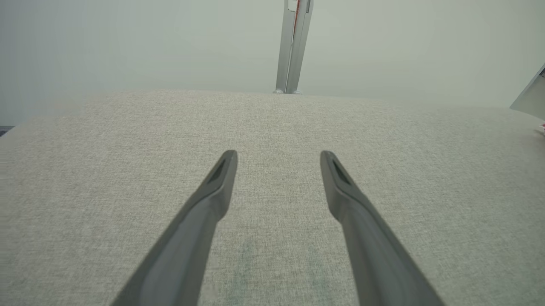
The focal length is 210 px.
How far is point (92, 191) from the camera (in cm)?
17.5
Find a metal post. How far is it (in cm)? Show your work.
Position in the image: (294, 47)
Edge pixels: (280, 44), (305, 47)
Size in the image = sqrt((305 - 280)^2 + (47 - 44)^2) = 25 px
Real size: about 7.4 cm
Distance from the camera = focal length * real size / size in the image = 210 * 7.4 / 25 = 62.2 cm
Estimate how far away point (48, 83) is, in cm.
58.9
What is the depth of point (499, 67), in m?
0.702
